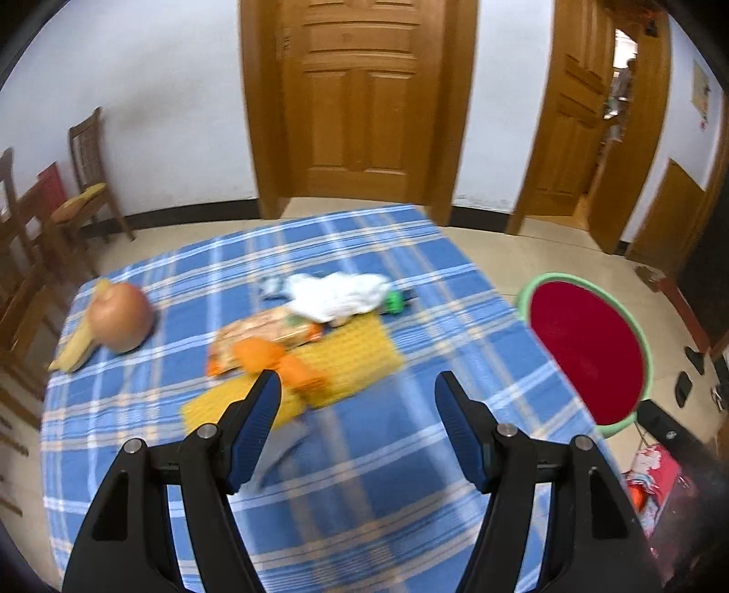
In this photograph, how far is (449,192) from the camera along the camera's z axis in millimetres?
1233

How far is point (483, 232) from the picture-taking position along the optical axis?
1.368 metres

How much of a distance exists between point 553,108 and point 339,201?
4.166ft

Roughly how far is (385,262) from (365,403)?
0.167 meters

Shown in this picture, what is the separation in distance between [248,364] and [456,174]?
4.218 ft

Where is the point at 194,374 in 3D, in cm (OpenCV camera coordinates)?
(-14.5, 6.3, 20.6)

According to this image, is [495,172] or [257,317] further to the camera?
[495,172]

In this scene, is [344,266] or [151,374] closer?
[151,374]

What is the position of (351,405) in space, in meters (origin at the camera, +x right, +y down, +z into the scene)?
(-0.008, 0.077, 0.199)

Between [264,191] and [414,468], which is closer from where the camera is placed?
[414,468]

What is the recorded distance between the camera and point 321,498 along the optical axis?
0.150 metres

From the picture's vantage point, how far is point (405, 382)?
0.213 metres

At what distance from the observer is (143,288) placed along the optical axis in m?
0.273

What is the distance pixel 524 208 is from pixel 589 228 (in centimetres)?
90.8

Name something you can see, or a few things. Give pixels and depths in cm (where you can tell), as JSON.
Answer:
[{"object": "yellowish strip", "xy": [75, 352]}, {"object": "blue checked cloth", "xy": [365, 455], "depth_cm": 17.3}]

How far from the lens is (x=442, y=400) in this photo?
105 millimetres

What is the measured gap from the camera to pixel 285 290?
268 mm

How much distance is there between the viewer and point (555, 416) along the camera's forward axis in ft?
0.607
